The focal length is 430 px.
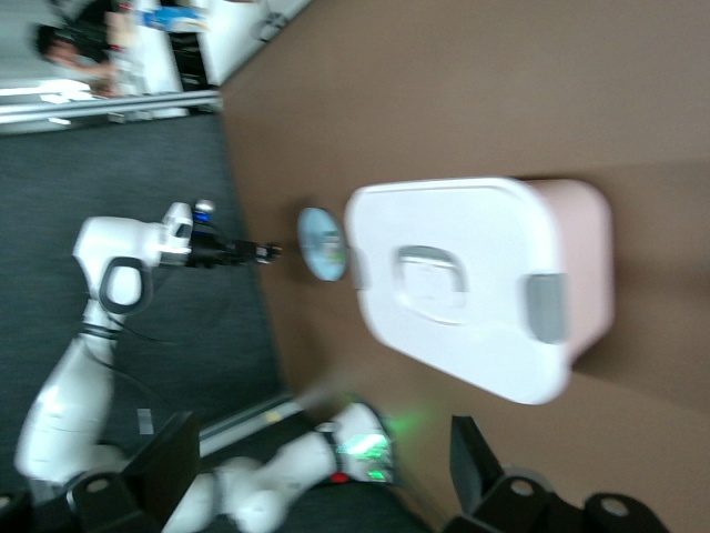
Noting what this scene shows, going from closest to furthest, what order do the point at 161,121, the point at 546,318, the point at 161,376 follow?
the point at 546,318 < the point at 161,121 < the point at 161,376

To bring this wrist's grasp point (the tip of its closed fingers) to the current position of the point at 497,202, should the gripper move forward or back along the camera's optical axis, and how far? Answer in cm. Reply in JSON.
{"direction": "forward", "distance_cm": 23.3}

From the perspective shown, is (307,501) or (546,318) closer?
(546,318)

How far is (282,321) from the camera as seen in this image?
5.129 feet

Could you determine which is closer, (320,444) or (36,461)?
(36,461)

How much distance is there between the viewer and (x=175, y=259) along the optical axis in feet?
2.537

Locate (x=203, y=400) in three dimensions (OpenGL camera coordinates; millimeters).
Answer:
(-594, -507, -1645)

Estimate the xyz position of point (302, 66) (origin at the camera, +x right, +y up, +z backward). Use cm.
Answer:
(-12.2, 44.4, -93.7)

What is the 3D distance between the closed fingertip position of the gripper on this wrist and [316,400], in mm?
1377

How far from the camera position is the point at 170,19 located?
130.4 cm

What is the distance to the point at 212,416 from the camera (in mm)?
1669

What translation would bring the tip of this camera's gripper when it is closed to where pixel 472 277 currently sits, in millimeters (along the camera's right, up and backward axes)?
(131, 51, -290)

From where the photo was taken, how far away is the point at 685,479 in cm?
47.7

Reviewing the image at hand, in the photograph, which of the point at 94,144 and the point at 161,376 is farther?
the point at 161,376

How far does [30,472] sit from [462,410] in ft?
2.420

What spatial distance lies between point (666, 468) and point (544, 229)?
1.158ft

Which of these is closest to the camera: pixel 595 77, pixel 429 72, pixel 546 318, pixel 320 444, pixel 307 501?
pixel 546 318

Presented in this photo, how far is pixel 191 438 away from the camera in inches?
5.60

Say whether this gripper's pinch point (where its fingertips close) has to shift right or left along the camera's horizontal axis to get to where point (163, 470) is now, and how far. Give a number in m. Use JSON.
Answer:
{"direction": "left", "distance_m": 0.044}

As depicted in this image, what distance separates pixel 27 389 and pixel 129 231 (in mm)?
1031

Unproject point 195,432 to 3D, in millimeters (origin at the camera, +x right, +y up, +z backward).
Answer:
(-56, -57, -148)

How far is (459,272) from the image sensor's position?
1.533ft

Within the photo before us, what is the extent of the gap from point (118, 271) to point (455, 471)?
71.0 cm

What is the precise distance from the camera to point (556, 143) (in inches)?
19.47

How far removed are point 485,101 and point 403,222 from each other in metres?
0.200

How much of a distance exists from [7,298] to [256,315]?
0.792 metres

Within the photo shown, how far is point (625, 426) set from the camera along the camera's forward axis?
0.521m
